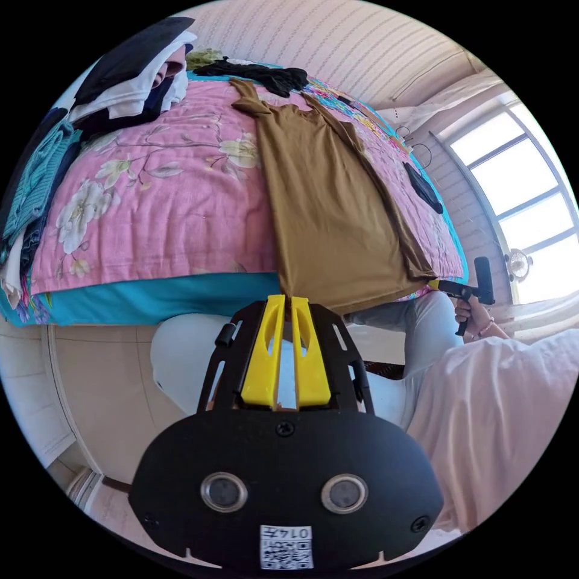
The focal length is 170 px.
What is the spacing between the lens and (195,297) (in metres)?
0.21

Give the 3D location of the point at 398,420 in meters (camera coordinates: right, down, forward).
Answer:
(0.169, 0.196, 0.191)

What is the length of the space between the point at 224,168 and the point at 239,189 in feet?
0.16

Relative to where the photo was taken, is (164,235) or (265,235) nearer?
(164,235)

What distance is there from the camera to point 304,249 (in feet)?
0.80

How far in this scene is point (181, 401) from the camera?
14.5 cm

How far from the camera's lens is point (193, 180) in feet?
0.61

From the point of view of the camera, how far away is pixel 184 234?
0.18m

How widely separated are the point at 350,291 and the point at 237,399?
250mm

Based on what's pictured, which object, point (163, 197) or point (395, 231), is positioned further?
point (395, 231)

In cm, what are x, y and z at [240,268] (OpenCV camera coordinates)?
(-6.6, -3.4, 21.2)

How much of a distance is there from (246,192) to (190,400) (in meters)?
0.28

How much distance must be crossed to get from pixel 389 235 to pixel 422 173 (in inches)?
42.52

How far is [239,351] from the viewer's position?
3.04 inches

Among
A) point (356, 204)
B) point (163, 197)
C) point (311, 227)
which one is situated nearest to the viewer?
point (163, 197)

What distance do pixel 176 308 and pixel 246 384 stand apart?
199 millimetres

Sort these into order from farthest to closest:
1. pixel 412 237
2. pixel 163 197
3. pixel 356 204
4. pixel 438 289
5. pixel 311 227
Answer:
pixel 438 289, pixel 412 237, pixel 356 204, pixel 311 227, pixel 163 197

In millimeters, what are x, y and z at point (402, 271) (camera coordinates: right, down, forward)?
(261, -56, 347)

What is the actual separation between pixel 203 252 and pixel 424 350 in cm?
51.0

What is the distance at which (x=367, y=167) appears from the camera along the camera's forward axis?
0.38 meters

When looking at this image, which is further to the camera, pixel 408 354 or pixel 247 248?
pixel 408 354

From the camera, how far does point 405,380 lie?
0.27 metres

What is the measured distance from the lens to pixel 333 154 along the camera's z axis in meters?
0.34
